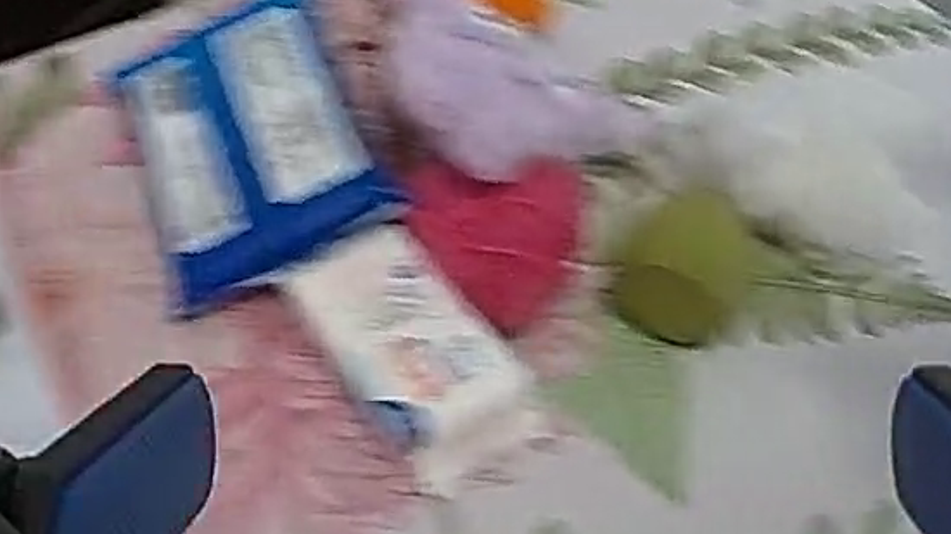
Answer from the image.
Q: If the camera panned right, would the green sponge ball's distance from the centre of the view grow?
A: No.
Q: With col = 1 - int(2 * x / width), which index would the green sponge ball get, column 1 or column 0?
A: Column 0.
